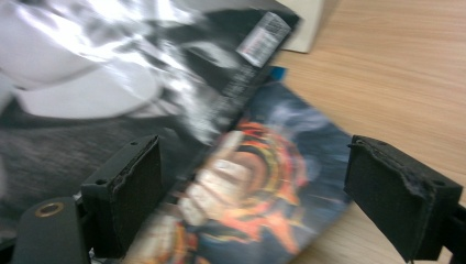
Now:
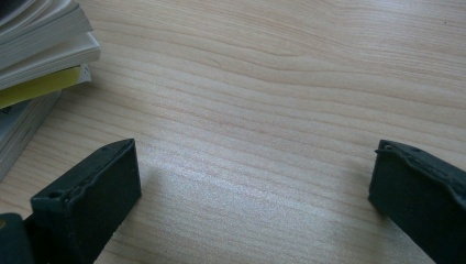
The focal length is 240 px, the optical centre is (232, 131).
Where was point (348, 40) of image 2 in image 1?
out of view
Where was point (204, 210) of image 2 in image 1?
out of view
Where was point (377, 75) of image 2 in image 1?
out of view
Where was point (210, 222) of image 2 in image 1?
out of view
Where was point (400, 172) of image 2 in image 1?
on the gripper
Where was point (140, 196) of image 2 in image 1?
on the gripper
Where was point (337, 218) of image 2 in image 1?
out of view
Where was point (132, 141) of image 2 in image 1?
on the gripper
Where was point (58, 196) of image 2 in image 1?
on the gripper
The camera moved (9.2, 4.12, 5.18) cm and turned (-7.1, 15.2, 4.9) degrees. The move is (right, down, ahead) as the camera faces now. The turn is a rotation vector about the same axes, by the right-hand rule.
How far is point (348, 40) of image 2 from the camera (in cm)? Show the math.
Match in image 1: out of view, so can't triangulate
Depth by eye ≈ 13.2 cm
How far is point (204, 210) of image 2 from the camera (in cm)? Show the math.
Match in image 1: out of view, so can't triangulate
Depth by eye ≈ 9.2 cm
